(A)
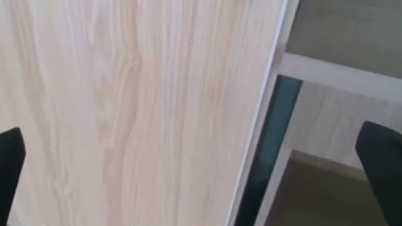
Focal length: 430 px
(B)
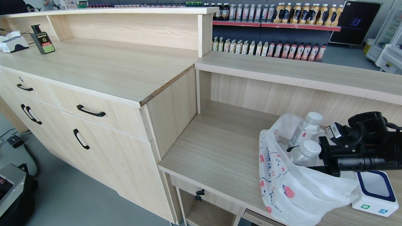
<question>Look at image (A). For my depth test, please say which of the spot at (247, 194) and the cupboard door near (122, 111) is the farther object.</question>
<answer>spot at (247, 194)</answer>
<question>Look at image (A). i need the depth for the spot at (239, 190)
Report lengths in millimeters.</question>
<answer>624</answer>
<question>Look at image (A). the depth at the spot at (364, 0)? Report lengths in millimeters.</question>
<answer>554</answer>
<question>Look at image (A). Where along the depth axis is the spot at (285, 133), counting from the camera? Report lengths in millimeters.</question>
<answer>552</answer>
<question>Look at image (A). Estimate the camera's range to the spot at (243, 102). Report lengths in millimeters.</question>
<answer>517</answer>
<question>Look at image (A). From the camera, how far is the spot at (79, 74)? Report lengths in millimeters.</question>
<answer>553</answer>
